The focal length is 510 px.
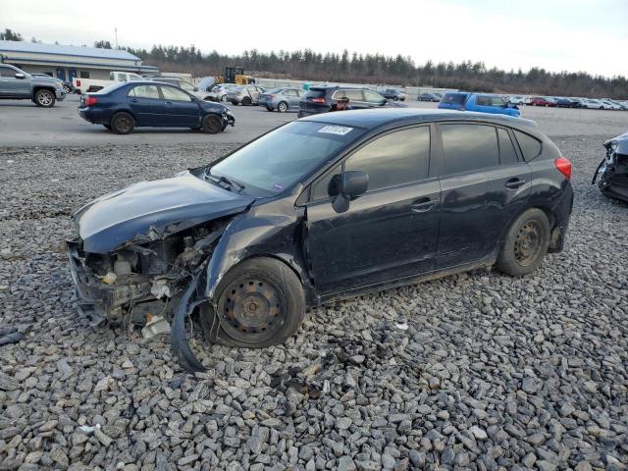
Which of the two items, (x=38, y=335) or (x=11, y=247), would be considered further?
(x=11, y=247)

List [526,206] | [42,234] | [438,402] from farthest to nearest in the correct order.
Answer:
[42,234], [526,206], [438,402]

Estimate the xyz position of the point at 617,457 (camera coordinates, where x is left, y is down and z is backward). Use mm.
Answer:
(-1655, 1211, -2760)

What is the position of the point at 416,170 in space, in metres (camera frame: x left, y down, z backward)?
(-0.87, -0.55, -4.29)

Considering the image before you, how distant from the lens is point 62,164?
10.1m

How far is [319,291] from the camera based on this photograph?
3896mm

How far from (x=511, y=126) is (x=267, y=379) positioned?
3454 millimetres

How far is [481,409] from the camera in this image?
3.12 metres

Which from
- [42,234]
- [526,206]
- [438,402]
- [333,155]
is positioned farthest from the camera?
[42,234]

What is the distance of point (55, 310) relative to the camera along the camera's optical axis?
4.11 meters

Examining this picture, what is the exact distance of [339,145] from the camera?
4062mm

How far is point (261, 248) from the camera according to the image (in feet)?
11.7

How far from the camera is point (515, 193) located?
479 centimetres

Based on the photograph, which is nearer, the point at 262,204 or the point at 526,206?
the point at 262,204

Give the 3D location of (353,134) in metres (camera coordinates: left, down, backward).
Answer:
(-0.32, -0.82, -4.13)

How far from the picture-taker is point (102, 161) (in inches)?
420

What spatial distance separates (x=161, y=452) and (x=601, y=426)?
2.53 m

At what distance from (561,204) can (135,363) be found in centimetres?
431

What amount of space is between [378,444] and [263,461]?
0.64 metres

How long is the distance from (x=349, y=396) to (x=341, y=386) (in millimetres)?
122

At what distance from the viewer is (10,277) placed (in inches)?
185

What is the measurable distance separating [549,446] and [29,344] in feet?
11.3

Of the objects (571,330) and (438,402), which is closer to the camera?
(438,402)
